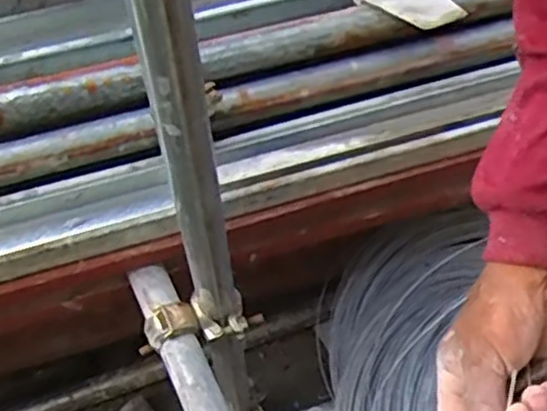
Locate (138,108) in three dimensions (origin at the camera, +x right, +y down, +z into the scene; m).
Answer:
(-0.164, -0.115, 0.857)

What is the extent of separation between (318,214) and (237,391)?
30.0 cm

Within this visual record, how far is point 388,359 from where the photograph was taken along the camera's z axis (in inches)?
45.29

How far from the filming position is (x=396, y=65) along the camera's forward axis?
2.994ft

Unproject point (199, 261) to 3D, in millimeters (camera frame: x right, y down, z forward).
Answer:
(-80, 62, 754)

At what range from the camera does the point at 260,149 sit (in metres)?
0.87

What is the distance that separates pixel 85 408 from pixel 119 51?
0.68 meters

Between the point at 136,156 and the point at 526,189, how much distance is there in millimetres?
532

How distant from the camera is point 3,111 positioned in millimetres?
820

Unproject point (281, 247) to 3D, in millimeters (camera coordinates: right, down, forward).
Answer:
(11, 60, 970)

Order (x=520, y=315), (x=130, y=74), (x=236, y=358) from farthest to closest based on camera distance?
1. (x=236, y=358)
2. (x=130, y=74)
3. (x=520, y=315)

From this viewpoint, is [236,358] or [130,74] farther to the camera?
[236,358]

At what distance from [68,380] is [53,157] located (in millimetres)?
587

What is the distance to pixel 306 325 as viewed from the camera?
133.0 centimetres

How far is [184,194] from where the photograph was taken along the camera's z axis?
2.171 ft

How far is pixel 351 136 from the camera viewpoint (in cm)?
86.8

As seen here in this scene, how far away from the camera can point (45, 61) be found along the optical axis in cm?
90.6

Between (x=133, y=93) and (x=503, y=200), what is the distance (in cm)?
52.5

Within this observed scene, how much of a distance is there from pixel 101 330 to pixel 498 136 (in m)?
0.91

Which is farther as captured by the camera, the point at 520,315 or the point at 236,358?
the point at 236,358

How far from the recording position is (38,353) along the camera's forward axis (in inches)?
48.60

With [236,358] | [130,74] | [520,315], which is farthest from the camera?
[236,358]
